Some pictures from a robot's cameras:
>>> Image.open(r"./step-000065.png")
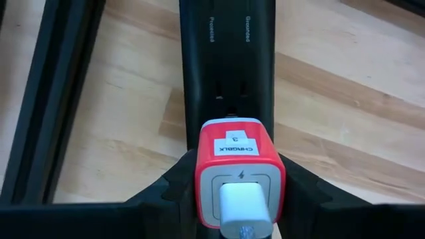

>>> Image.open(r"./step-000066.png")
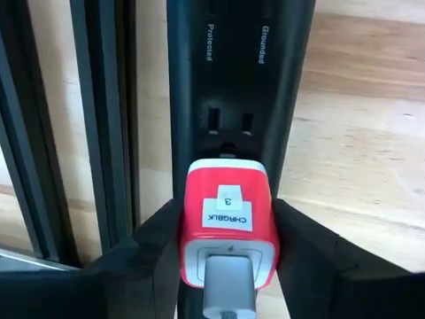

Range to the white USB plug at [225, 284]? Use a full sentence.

The estimated depth of the white USB plug at [225, 284] from the camera is 7.9 cm.

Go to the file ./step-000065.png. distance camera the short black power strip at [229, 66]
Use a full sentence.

The camera depth at the short black power strip at [229, 66] is 9.6 cm.

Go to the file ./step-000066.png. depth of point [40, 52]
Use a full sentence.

The camera is separated from point [40, 52] by 14.3 cm.

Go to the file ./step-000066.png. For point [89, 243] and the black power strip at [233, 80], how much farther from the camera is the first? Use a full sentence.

Along the optical axis, point [89, 243] lies beyond the black power strip at [233, 80] by 12.0 cm.

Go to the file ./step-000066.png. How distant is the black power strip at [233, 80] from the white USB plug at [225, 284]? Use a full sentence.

Measured in 3D, the distance from the white USB plug at [225, 284] to the black power strip at [233, 80] is 6.2 cm.

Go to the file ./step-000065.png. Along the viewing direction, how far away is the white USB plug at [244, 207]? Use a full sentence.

Relative to the camera, the white USB plug at [244, 207] sits at a depth of 6.8 cm.

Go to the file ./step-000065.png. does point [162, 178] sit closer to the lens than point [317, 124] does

yes

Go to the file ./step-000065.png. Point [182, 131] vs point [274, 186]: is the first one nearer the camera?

no

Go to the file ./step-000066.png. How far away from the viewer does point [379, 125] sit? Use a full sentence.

The distance from the camera to point [379, 125] is 13.5 cm.

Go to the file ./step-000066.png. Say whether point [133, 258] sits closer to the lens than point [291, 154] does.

yes

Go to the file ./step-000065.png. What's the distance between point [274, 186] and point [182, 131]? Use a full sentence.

The actual distance between point [274, 186] and point [182, 131] is close to 7.2 cm.

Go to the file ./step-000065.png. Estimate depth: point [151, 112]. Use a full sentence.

Point [151, 112] is at a depth of 12.9 cm.

